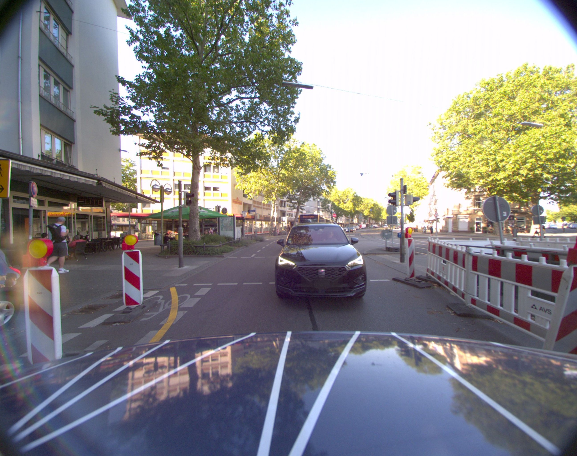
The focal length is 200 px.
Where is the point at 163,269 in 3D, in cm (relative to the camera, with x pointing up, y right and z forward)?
(-157, -511, 822)

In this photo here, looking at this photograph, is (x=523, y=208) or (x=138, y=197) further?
(x=523, y=208)

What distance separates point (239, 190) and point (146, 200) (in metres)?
21.0

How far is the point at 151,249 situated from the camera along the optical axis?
1540 cm

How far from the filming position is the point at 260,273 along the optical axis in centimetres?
726

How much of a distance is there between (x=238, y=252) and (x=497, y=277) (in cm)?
1191

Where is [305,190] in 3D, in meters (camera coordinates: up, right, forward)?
(8.52, 3.37, 43.29)

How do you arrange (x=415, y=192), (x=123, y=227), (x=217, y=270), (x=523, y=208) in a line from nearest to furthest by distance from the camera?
(x=217, y=270) < (x=523, y=208) < (x=415, y=192) < (x=123, y=227)

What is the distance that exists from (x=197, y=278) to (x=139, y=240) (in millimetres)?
27172

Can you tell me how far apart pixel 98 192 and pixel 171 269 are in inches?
304

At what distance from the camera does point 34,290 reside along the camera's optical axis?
79.0 inches

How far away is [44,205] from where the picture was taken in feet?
32.3

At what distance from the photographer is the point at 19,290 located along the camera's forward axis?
78.4 inches

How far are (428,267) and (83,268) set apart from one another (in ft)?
40.2

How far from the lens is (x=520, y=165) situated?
83.6 ft

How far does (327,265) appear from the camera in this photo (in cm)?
377

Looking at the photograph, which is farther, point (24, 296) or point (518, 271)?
point (518, 271)

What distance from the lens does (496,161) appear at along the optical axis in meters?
24.8

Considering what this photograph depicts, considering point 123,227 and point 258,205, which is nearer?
point 258,205

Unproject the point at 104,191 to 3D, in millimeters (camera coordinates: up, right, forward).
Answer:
(2093, -10015, 10955)

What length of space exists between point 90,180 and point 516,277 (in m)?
12.7

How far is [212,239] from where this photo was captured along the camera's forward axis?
41.3ft

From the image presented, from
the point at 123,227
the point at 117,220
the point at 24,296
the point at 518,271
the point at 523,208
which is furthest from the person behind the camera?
the point at 123,227
